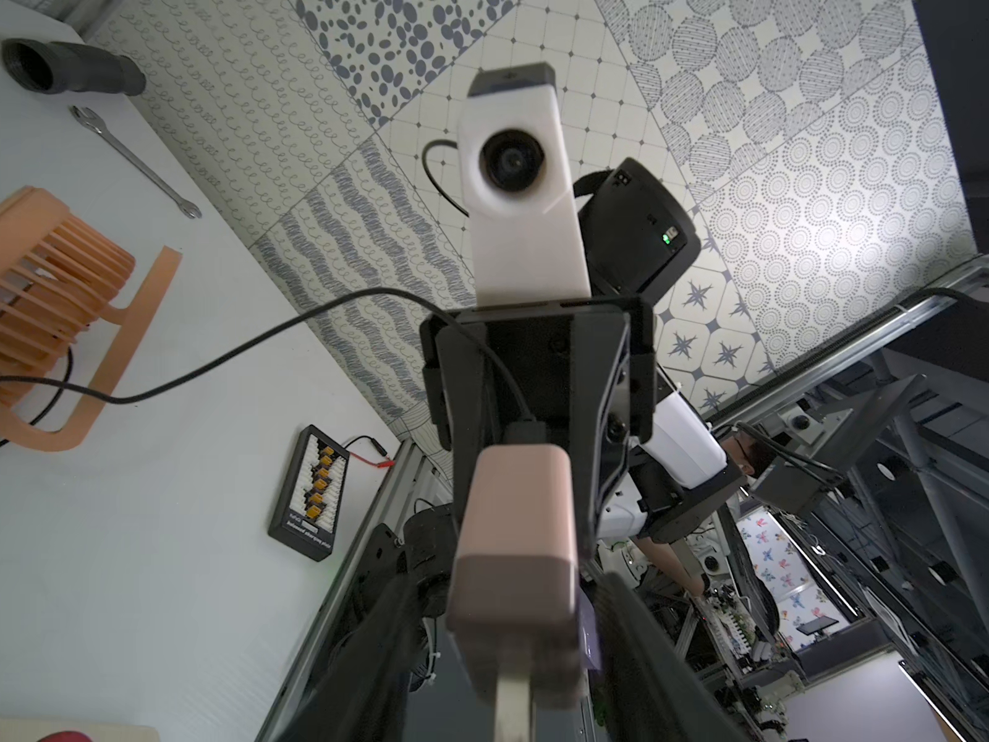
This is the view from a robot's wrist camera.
Prompt: Is the orange desk fan located at (x=19, y=283) closer to the image's left edge than to its right edge?
Response: Yes

Prompt: At a constant speed, which of the orange desk fan located at (x=19, y=283) or the plug located at (x=516, y=514) would the camera reach later if heading straight for it?
Response: The orange desk fan

Prompt: If the wrist camera rolled 180 degrees about its lens axis, on which side of the plug located at (x=516, y=514) would the orange desk fan located at (x=19, y=283) appear, left or right?
Response: Right

